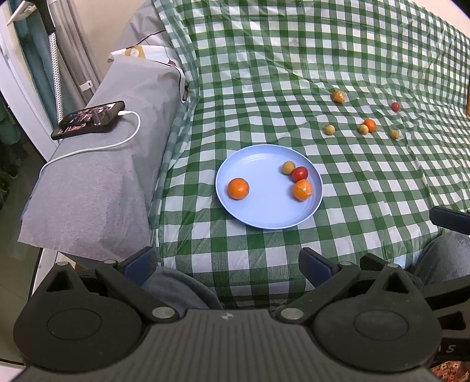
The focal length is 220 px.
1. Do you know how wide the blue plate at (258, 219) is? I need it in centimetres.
19.8 centimetres
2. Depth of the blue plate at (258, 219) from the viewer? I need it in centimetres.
37.1 centimetres
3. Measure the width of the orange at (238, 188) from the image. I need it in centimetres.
4.0 centimetres
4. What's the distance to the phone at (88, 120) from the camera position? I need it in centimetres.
31.5 centimetres
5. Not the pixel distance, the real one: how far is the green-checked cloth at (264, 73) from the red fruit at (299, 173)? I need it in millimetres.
403 millimetres
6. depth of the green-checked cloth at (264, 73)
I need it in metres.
0.607 metres
